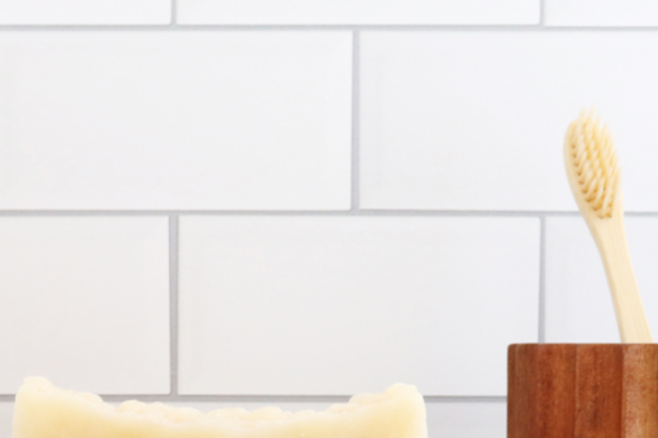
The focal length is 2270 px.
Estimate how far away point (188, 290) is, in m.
0.601
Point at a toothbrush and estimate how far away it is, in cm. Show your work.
Location: (606, 217)
Edges: (582, 114), (637, 341)
Apparent size = sqrt((637 - 582)**2 + (341 - 114)**2) = 234 px
True size ~ 5.5 cm
Distance = focal length * true size / apparent size = 2270 * 5.5 / 234 = 53.4 cm
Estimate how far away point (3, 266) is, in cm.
60.1
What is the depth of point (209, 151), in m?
0.600
